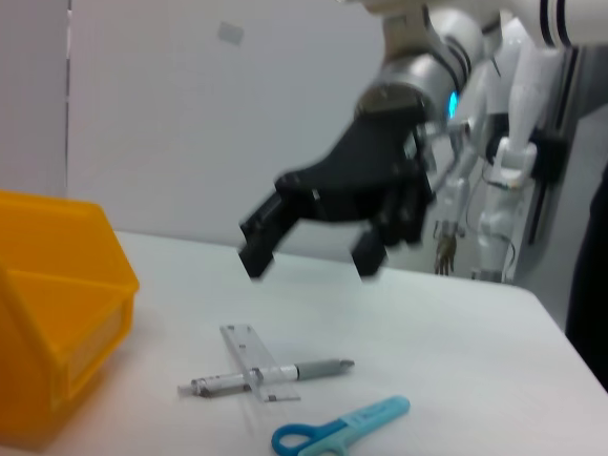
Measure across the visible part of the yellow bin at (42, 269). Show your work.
True span ≈ 17.4 cm
Opposite edges: (37, 197), (37, 434)
Span in the image = 434 - 197 = 237 px
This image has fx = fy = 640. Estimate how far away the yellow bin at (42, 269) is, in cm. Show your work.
Depth = focal length × true span / span in the image = 640 × 17.4 / 237 = 47.0 cm
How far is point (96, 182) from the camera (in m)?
0.822
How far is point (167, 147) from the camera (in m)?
0.803
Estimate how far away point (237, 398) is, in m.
0.463
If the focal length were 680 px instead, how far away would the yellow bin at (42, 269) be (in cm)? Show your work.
Depth = focal length × true span / span in the image = 680 × 17.4 / 237 = 49.9 cm
